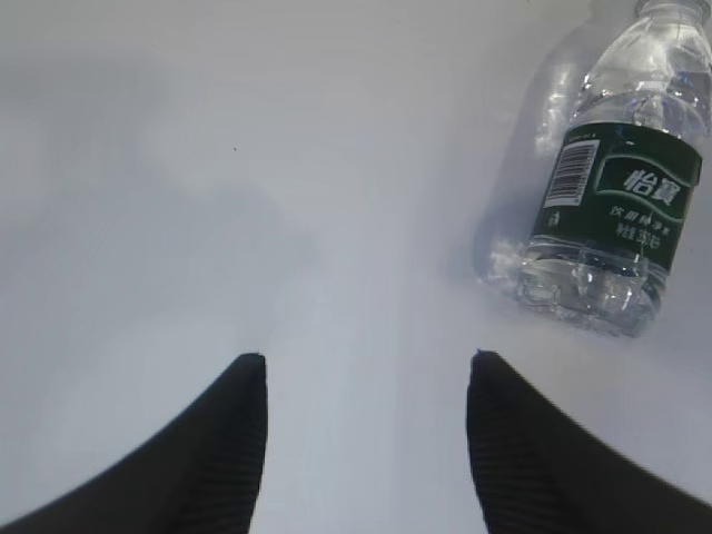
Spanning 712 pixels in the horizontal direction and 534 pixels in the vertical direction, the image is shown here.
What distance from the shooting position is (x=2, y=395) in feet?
0.982

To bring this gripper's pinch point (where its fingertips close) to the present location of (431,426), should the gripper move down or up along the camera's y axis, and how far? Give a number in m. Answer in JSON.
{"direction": "down", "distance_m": 0.058}

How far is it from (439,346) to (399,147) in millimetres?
110

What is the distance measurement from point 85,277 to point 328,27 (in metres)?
0.196

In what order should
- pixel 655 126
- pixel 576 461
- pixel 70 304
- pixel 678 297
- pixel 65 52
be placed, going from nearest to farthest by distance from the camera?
pixel 576 461 < pixel 655 126 < pixel 678 297 < pixel 70 304 < pixel 65 52

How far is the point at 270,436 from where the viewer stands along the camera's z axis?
0.284 meters

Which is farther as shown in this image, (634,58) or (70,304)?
(70,304)

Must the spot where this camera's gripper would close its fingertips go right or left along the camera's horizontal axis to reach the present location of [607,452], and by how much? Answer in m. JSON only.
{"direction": "right", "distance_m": 0.035}

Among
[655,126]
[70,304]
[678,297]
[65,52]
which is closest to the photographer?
[655,126]

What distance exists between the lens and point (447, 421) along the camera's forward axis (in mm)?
277

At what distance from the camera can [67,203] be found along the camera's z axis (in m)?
0.313

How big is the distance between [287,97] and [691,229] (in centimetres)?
22.5

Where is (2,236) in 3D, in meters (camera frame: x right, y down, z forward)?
(-0.200, -0.007, 0.313)

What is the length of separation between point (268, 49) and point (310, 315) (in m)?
0.155

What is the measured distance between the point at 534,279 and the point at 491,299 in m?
0.042

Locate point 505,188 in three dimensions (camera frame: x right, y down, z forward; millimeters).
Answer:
(80, -32, 293)

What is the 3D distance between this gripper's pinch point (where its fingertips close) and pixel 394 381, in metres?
0.167

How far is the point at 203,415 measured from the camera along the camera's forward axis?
90 mm

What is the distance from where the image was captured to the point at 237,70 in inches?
12.44

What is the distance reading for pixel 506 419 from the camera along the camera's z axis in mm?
93

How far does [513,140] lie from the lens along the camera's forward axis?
0.972 feet

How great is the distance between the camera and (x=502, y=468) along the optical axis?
0.316 feet

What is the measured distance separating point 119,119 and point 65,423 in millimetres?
170

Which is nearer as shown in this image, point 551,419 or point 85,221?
point 551,419

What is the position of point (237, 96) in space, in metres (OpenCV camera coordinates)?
(-0.068, -0.087, 0.314)

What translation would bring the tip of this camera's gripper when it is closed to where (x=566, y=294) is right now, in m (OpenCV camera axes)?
(0.087, -0.012, 0.113)

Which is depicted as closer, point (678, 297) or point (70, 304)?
point (678, 297)
